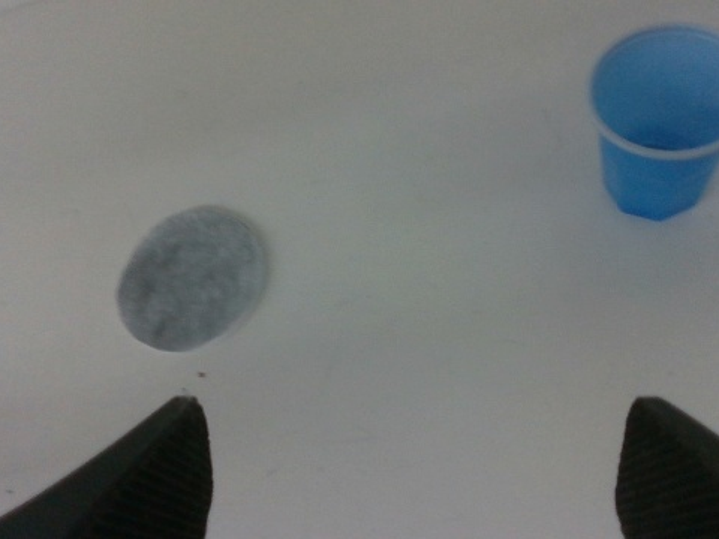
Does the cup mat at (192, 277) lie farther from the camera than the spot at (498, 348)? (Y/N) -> Y
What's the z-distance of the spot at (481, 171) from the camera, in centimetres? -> about 38.1 centimetres
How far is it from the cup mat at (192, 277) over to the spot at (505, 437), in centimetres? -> about 19.7 centimetres
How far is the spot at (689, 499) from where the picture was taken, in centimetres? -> about 9.4 centimetres
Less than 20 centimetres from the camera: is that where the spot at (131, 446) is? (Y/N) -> Y
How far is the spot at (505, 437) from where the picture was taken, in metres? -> about 0.314 metres
